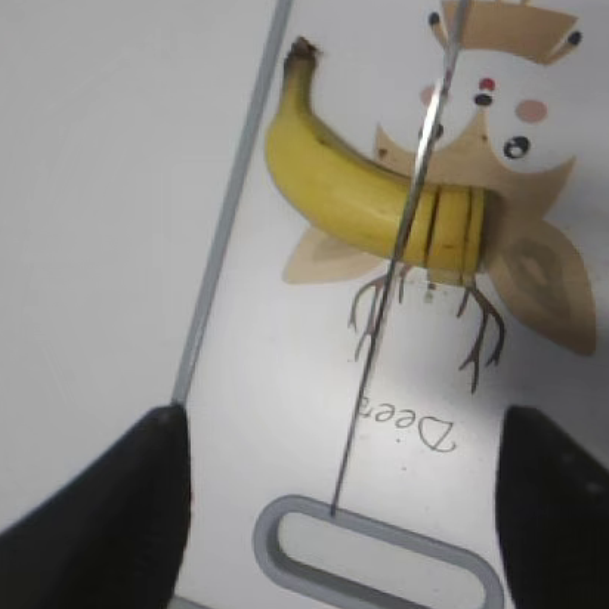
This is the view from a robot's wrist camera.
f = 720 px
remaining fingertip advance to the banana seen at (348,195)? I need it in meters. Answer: The banana seen at (348,195) lies ahead of the gripper tips, along the gripper axis, by 0.187m.
